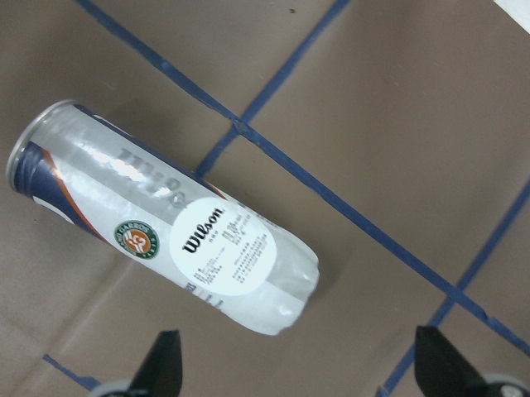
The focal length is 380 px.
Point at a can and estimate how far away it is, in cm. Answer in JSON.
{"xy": [72, 161], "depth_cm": 23.9}
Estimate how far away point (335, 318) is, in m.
0.329
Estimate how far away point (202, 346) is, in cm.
31.6
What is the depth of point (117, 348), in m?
0.309
